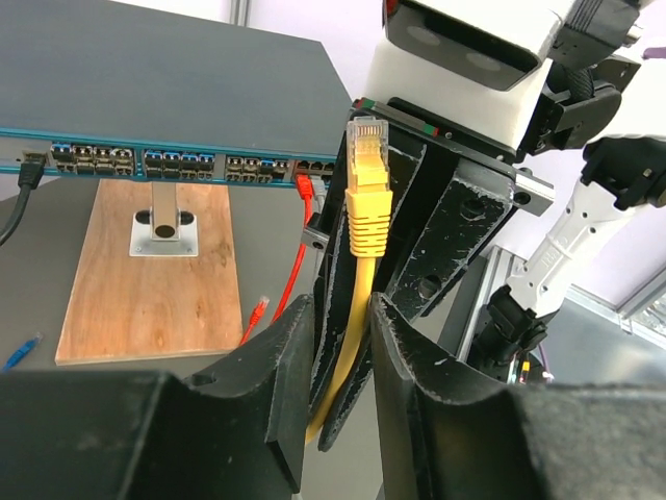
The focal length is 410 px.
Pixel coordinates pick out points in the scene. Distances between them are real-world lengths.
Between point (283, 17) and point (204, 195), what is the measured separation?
1.384ft

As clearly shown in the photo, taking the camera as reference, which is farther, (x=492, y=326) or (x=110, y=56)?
(x=492, y=326)

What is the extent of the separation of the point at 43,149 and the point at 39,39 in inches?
6.14

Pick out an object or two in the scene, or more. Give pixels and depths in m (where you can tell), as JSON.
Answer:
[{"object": "red lead", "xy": [306, 213]}, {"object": "plug", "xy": [366, 177], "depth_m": 0.126}, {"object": "switch", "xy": [156, 73], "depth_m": 0.411}, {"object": "yellow cable", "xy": [357, 286]}, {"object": "wooden board", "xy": [135, 302], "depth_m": 0.556}, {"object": "metal post", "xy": [164, 219], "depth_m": 0.580}]

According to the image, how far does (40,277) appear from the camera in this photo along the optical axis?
553 millimetres

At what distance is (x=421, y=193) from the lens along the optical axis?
142 millimetres

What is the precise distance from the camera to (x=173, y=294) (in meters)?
0.582

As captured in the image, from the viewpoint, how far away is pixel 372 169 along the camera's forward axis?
126mm

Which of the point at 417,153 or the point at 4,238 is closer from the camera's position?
the point at 417,153

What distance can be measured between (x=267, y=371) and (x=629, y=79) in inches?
10.79

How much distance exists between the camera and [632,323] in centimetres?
83.4

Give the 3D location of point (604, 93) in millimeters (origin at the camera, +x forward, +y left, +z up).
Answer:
(217, -144, 85)

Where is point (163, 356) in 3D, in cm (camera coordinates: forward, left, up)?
(51.8, 22.4, -13.6)

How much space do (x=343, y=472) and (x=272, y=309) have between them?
0.248 m

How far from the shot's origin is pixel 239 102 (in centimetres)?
41.8

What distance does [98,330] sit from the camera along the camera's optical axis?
0.512 m

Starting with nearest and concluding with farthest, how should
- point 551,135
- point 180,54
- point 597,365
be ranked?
point 551,135 → point 180,54 → point 597,365

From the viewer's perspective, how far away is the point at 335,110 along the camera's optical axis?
1.523 ft
